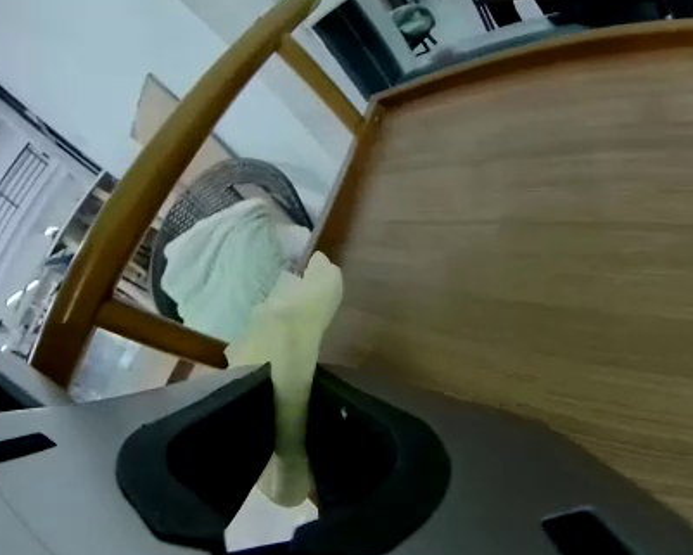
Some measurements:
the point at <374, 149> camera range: 208 mm
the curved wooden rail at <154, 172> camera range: 104 mm
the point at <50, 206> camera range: 3184 mm
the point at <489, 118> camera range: 150 mm
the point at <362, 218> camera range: 185 mm
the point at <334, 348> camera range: 153 mm
